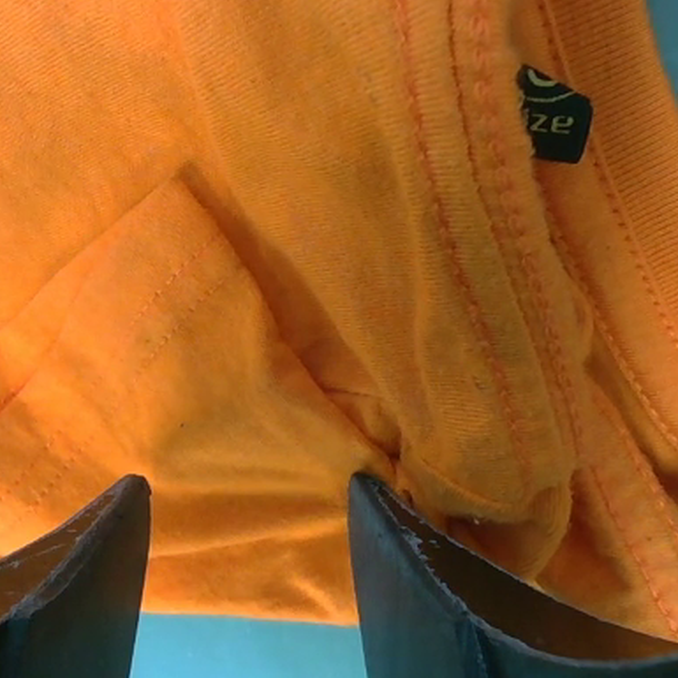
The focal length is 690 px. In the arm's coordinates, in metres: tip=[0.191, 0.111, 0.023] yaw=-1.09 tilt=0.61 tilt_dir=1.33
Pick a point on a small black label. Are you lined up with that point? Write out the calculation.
Small black label: at (557, 111)
Going straight down, the gripper lands at: (248, 488)
Offset right in the picture ≈ 0.047 m
Offset up in the picture ≈ 0.078 m
Picture right, in the arm's axes = (cos(yaw), sin(yaw)) = (cos(-1.09), sin(-1.09)) = (0.462, -0.887)
Picture up, in the arm's axes = (-sin(yaw), cos(yaw)) = (0.887, 0.462)
Move = offset right * picture right + offset up * picture up = 0.047 * (0.462, -0.887) + 0.078 * (0.887, 0.462) = (0.091, -0.006) m
New position = tip + move = (0.191, 0.111) + (0.091, -0.006) = (0.282, 0.105) m
Distance to move = sqrt(0.091^2 + (-0.006)^2) = 0.091 m
Lined up (within 0.02 m)? 0.091 >= 0.02, so no
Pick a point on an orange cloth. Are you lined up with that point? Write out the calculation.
Orange cloth: at (217, 231)
Going straight down, the gripper lands at: (248, 488)
Offset right in the picture ≈ -0.005 m
Offset up in the picture ≈ 0.056 m
Picture right, in the arm's axes = (cos(yaw), sin(yaw)) = (cos(-1.09), sin(-1.09)) = (0.462, -0.887)
Picture up, in the arm's axes = (-sin(yaw), cos(yaw)) = (0.887, 0.462)
Move = offset right * picture right + offset up * picture up = -0.005 * (0.462, -0.887) + 0.056 * (0.887, 0.462) = (0.047, 0.030) m
New position = tip + move = (0.191, 0.111) + (0.047, 0.030) = (0.238, 0.141) m
Distance to move = sqrt(0.047^2 + 0.030^2) = 0.056 m
Lined up (within 0.02 m)? 0.056 >= 0.02, so no
